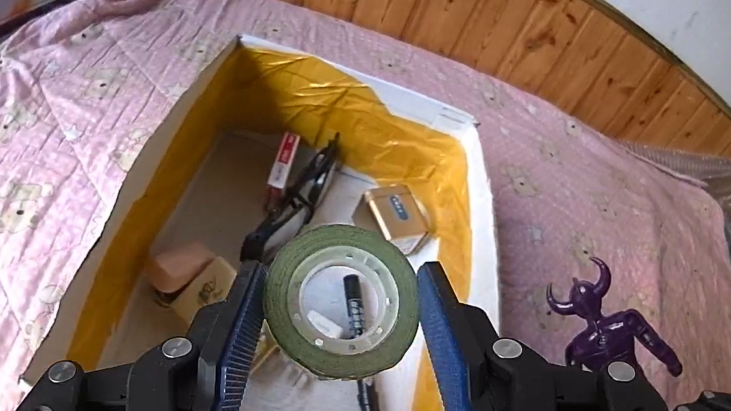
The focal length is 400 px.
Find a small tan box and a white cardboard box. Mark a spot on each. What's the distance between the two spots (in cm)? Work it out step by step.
Small tan box: at (396, 215), depth ≈ 33.4 cm
White cardboard box: at (480, 205), depth ≈ 27.9 cm
Offset across the image ≈ 5.6 cm
Depth offset = 33.4 − 27.9 = 5.5 cm
Straight-line distance = √(offset across the image² + depth offset²) = √(5.6² + 5.5²) = 7.8 cm
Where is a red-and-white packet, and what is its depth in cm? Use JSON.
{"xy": [284, 163], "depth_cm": 34.9}
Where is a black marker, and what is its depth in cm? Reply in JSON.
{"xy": [369, 408], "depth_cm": 25.2}
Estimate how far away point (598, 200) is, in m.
0.53
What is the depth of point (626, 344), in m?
0.10
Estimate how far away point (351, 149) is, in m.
0.39
